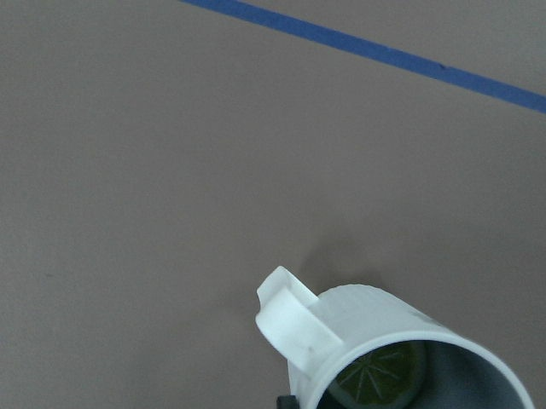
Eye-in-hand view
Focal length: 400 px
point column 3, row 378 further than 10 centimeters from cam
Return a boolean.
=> True
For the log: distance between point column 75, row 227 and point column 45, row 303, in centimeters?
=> About 5.1 centimeters.
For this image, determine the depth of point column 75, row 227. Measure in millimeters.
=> About 245 millimeters.
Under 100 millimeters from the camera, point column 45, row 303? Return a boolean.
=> False
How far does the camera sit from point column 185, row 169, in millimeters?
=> About 246 millimeters.
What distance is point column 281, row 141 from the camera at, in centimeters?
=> About 24.8 centimeters.
